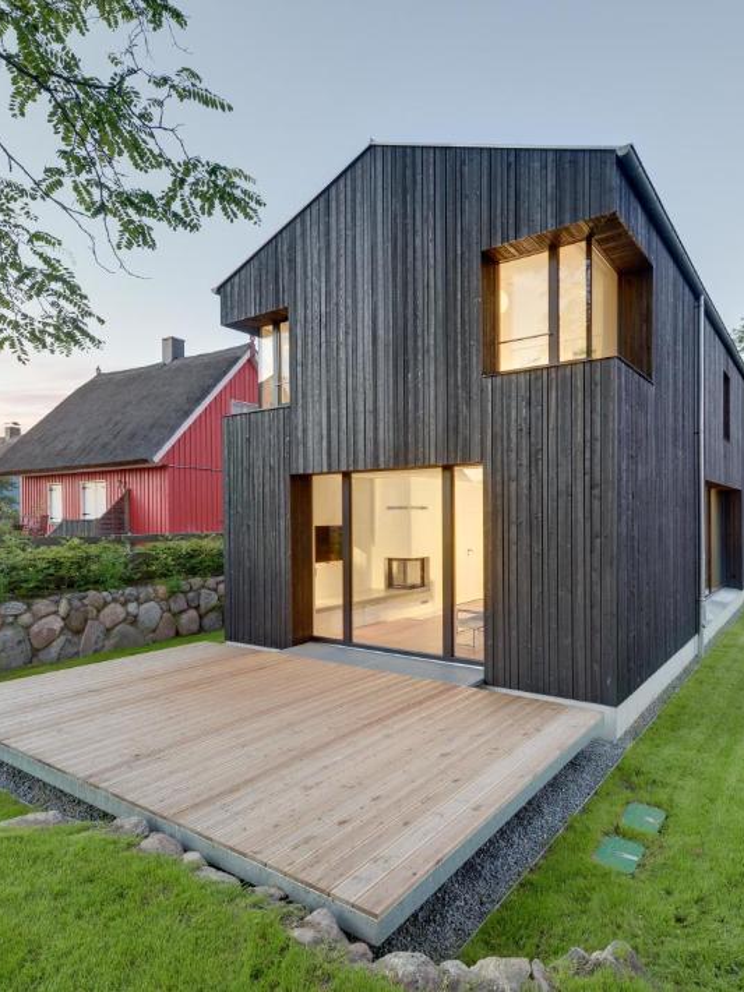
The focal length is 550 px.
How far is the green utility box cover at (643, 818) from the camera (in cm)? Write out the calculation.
Opposite edges: (622, 813), (664, 824)
Actual span ≈ 28.7 cm
Span in pixels = sqrt((664 - 622)^2 + (824 - 813)^2) = 43 px
Distance from the camera = focal length * actual span / span in pixels = 550 * 28.7 / 43 = 367.1 cm
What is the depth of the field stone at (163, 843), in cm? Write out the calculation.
Opposite edges: (139, 844), (183, 850)
Actual span ≈ 23.1 cm
Span in pixels = sqrt((183 - 139)^2 + (850 - 844)^2) = 44 px
Distance from the camera = focal length * actual span / span in pixels = 550 * 23.1 / 44 = 288.8 cm
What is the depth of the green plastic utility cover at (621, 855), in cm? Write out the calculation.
Opposite edges: (597, 847), (641, 861)
Actual span ≈ 27.8 cm
Span in pixels = sqrt((641 - 597)^2 + (861 - 847)^2) = 46 px
Distance from the camera = focal length * actual span / span in pixels = 550 * 27.8 / 46 = 332.4 cm
